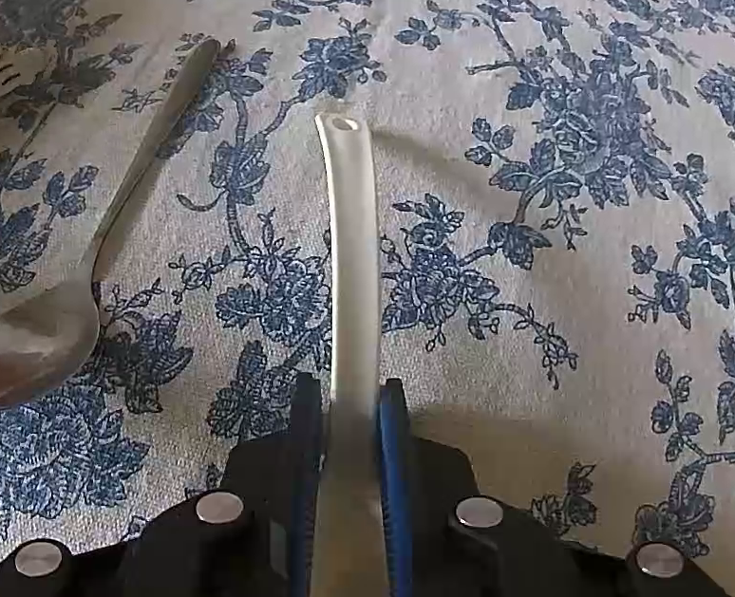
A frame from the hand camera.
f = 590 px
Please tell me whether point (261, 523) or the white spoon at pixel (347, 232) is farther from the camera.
the white spoon at pixel (347, 232)
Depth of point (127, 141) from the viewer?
162 mm
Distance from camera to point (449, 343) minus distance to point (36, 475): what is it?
29 mm
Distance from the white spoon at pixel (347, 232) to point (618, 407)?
83 mm
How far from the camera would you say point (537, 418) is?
135 mm
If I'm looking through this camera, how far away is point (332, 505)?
120 mm
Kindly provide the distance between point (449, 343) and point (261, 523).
74 mm
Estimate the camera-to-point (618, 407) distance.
139 mm
